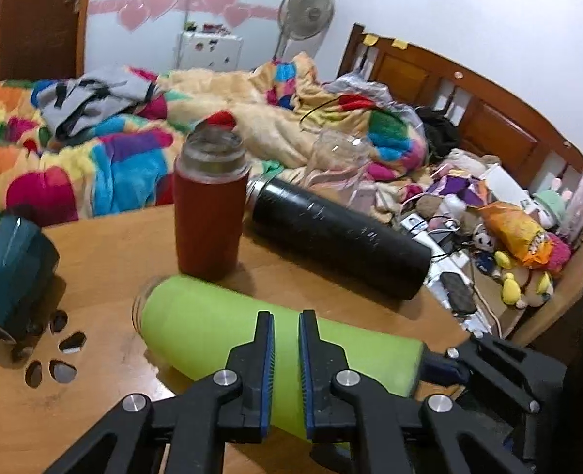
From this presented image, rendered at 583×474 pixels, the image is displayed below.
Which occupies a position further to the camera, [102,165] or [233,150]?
[102,165]

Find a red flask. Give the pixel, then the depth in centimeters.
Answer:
(208,203), 21.0 centimeters

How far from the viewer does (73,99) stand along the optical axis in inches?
20.65

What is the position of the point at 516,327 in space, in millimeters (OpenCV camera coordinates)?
(681, 266, 676)

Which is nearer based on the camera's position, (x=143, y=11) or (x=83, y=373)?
(x=83, y=373)

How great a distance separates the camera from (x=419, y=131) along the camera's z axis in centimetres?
83.2

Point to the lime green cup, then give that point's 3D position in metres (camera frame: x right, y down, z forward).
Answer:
[210,323], at (-0.042, 0.045, 0.146)

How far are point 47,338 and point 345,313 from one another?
27.0 cm

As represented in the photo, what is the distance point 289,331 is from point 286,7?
5.936 ft

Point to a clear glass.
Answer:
(337, 153)

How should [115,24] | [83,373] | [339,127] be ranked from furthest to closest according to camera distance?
[115,24] > [339,127] > [83,373]

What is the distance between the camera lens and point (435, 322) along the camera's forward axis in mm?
294

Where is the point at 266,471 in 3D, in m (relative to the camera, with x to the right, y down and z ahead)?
(-0.016, 0.153, 0.150)

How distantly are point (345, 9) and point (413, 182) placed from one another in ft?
4.61

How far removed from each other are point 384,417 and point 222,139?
200mm

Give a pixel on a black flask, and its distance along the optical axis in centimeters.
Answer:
(337, 241), 28.7 centimeters

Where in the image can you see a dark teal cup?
(11, 266)

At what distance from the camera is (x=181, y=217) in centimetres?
22.4

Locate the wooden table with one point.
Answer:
(46, 416)

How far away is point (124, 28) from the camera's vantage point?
53.31 inches

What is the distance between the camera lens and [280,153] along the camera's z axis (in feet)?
2.17

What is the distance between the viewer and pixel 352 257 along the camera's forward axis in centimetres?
28.7

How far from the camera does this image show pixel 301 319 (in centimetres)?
12.2
